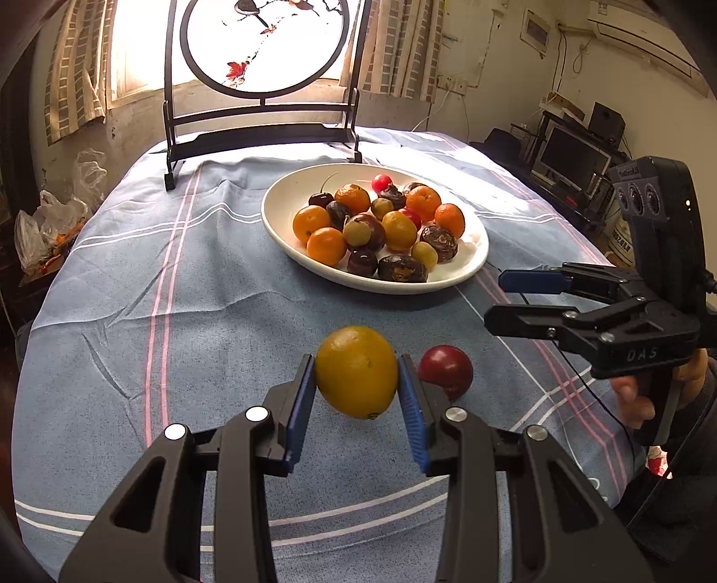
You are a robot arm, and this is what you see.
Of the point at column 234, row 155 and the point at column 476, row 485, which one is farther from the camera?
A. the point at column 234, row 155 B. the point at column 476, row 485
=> A.
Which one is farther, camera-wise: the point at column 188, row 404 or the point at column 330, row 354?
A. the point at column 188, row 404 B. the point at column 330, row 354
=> A.
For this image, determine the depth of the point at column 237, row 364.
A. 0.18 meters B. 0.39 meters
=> A.
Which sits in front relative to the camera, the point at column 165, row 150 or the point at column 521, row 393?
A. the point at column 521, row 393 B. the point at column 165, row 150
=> A.
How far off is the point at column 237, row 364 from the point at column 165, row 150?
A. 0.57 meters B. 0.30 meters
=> A.
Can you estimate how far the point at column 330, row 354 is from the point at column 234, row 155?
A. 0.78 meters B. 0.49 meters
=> B.
